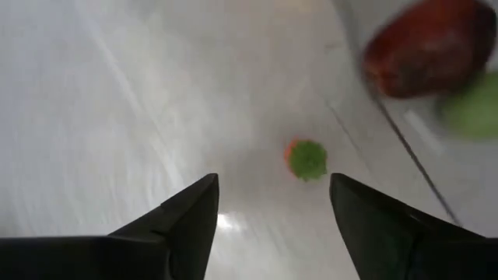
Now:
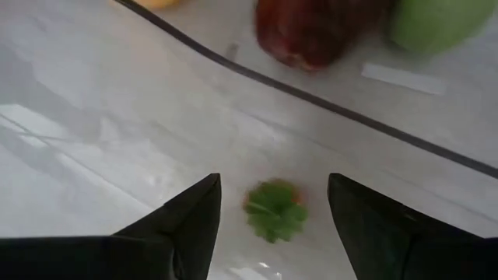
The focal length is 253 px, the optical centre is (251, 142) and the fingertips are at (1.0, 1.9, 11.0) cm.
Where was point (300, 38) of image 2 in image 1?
[396, 72]
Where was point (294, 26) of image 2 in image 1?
[399, 62]
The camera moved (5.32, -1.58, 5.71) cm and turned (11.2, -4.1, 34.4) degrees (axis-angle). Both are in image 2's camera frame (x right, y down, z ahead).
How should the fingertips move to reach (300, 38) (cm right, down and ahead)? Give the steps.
Same point in image 1: (396, 72)
Lens distortion: small
With the camera's turn undone = (396, 72) rotated by (-11.2, 4.1, -34.4) degrees = (360, 47)
Disparity in x = 360 - 300 = 60 px
Pixels from centre = 360 - 251 = 109 px
Depth = (focal length · move right - pixels from centre · move ahead) / disparity = (253 · 5.32 - 109 · 5.71) / 60 = (1345.96 - 622.39) / 60 = 723.57 / 60 = 12.1 cm
Right of the camera = (x - centre x) · depth / focal length = (300 - 251) · 12.1 / 253 = 2.3 cm
Down from the camera = (y - centre y) · depth / focal length = (38 - 142) · 12.1 / 253 = -5.0 cm
From the fingertips = (right, down, depth) - fingertips = (2.3, -5.0, 12.1) - (1.0, 1.9, 11.0) = (1.3, -6.9, 1.1) cm
Between the fingers? no
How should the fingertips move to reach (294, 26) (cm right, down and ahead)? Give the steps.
Same point in image 1: (399, 62)
Lens distortion: small
With the camera's turn undone = (399, 62) rotated by (-11.2, 4.1, -34.4) degrees = (356, 38)
Disparity in x = 356 - 294 = 62 px
Pixels from centre = 356 - 251 = 105 px
Depth = (focal length · move right - pixels from centre · move ahead) / disparity = (253 · 5.32 - 105 · 5.71) / 62 = (1345.96 - 599.55) / 62 = 746.41 / 62 = 12.0 cm
Right of the camera = (x - centre x) · depth / focal length = (294 - 251) · 12.0 / 253 = 2.0 cm
Down from the camera = (y - centre y) · depth / focal length = (26 - 142) · 12.0 / 253 = -5.5 cm
From the fingertips = (right, down, depth) - fingertips = (2.0, -5.5, 12.0) - (1.0, 1.9, 11.0) = (1.0, -7.4, 1.0) cm
Between the fingers? no
